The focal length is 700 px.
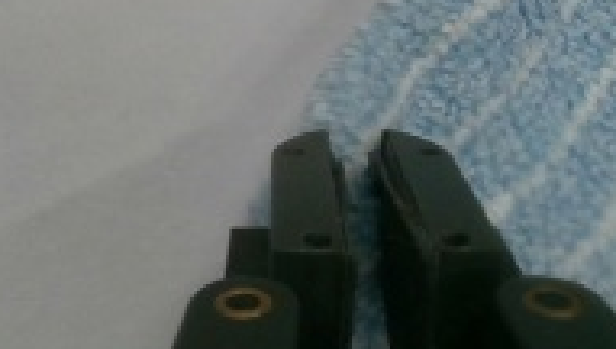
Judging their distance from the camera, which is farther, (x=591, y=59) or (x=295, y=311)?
(x=591, y=59)

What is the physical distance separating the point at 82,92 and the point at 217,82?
0.97 inches

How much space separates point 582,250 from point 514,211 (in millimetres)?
12

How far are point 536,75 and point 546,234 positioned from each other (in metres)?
0.034

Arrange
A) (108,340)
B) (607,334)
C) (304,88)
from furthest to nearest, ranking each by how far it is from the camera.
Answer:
1. (304,88)
2. (108,340)
3. (607,334)

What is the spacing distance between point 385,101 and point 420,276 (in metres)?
0.044

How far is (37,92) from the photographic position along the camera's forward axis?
0.121 m

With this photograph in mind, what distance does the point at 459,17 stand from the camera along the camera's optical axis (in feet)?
0.417

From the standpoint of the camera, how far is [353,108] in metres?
0.114

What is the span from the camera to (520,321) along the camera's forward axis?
69 millimetres

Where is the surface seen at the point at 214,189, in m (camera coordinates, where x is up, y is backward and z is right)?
(-0.002, -0.122, -0.016)

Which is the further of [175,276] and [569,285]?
[175,276]

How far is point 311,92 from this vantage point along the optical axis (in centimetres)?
12.3

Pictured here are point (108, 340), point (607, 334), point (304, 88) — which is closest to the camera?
point (607, 334)

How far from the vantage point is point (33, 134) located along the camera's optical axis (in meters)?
0.118

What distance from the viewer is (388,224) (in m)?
0.092

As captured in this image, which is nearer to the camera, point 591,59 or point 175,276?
point 175,276

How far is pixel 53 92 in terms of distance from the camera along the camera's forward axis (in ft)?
0.400

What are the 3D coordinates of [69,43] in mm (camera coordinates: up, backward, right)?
(24, -127, -44)

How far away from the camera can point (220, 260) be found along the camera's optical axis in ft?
0.378

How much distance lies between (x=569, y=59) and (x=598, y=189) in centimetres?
2.8

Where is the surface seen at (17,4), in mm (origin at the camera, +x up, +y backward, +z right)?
(32, -128, -55)

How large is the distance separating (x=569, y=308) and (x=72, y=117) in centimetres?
8.7
